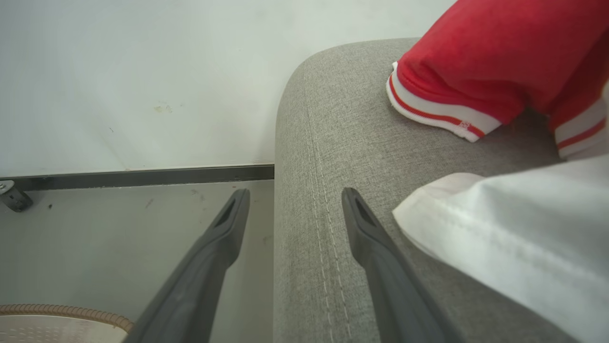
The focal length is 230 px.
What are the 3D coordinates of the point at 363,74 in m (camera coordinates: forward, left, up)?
(0.214, -0.055, 0.108)

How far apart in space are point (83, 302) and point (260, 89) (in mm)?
524

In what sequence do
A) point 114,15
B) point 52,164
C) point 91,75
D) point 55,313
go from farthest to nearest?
point 52,164
point 91,75
point 114,15
point 55,313

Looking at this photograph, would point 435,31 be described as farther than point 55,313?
No

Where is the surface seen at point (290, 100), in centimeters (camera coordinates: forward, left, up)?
(26.4, 1.7, 10.2)

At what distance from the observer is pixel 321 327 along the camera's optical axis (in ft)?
0.343

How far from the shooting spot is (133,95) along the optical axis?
42.7 centimetres

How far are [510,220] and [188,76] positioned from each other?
1.587 ft

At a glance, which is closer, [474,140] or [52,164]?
[474,140]

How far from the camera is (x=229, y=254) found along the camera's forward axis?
0.084 meters

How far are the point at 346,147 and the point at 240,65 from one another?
0.333 m

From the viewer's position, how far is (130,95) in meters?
0.427

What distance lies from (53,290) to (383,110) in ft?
2.182

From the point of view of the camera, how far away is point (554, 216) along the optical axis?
0.179 ft

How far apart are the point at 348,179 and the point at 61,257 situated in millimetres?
662

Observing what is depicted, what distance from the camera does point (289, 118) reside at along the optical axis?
24.2 cm

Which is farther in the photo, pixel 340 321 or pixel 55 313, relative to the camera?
pixel 55 313

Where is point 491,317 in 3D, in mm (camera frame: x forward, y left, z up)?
(80, -67, -46)

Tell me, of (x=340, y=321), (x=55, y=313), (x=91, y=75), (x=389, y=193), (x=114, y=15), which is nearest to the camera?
(x=340, y=321)

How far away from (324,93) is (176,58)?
0.318 metres

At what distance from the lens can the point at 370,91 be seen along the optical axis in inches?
7.51

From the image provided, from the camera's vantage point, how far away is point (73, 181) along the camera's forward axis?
58.0 centimetres

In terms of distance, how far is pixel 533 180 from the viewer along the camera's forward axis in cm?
6.2
